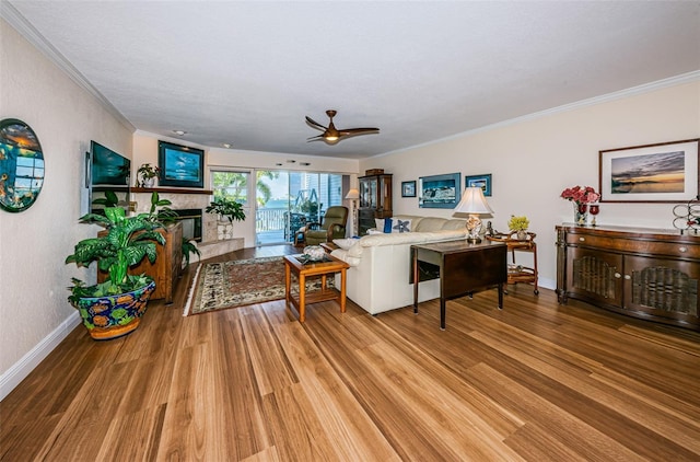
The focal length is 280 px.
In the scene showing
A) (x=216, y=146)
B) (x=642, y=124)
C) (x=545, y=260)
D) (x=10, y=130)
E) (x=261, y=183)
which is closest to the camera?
(x=10, y=130)

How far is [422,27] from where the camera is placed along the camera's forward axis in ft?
6.26

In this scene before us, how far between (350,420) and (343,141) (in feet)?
16.5

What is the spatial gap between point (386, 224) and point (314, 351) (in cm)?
416

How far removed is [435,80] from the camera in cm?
274

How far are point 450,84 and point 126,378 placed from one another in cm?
370

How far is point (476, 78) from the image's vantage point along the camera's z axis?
2.70m

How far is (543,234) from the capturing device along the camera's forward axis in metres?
3.83

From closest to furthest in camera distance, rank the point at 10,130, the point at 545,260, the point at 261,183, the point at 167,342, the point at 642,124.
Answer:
the point at 10,130 < the point at 167,342 < the point at 642,124 < the point at 545,260 < the point at 261,183

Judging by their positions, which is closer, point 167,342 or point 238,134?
point 167,342

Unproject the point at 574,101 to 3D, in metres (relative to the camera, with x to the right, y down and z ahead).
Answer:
(2.70, -1.56, 3.32)

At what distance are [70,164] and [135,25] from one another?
1.42m

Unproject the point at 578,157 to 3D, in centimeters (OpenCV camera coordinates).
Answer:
(284, -92, 344)

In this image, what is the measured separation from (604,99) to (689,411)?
3151 mm

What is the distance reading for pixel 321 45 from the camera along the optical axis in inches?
83.4

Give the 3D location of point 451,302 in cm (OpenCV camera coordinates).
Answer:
(122, 86, 332)

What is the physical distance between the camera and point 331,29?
192 centimetres

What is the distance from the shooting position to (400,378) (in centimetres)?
188

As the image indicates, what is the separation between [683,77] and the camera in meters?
2.65

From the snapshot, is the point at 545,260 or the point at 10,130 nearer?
the point at 10,130

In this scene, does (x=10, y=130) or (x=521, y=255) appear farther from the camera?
(x=521, y=255)

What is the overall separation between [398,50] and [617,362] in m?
2.88

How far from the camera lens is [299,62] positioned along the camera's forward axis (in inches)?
94.2
